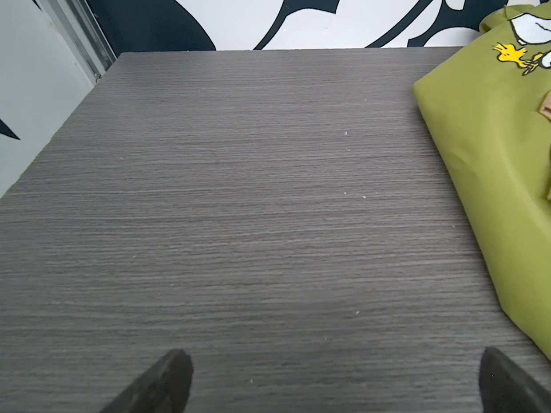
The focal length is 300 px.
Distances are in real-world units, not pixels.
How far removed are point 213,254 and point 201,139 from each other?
125mm

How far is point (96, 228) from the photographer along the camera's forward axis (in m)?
0.246

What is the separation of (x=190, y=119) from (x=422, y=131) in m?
0.230

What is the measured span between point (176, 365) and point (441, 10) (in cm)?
46.5

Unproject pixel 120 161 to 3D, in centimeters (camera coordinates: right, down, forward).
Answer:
(-13.4, -3.8, 29.3)

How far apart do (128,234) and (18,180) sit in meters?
0.129

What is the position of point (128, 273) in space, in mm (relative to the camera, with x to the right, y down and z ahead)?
(-93, 41, 217)

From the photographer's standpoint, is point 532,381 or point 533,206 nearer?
point 532,381

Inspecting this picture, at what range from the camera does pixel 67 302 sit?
0.211 m

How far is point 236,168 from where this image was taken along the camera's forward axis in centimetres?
26.3

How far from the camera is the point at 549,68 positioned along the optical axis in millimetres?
208

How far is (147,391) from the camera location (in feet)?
0.275

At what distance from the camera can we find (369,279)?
181 millimetres

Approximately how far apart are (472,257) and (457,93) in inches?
5.33

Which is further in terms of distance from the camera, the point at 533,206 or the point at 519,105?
the point at 519,105

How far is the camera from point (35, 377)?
7.32 inches

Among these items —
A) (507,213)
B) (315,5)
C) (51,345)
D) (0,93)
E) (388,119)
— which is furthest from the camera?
(315,5)

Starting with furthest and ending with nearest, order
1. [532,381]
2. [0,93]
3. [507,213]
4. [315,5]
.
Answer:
[315,5] → [0,93] → [507,213] → [532,381]

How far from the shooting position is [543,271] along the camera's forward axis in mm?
139

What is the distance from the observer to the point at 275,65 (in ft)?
1.213

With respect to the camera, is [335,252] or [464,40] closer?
[335,252]

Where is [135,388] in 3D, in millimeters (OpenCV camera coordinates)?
(-33, 42, 81)

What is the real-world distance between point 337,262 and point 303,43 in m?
0.341
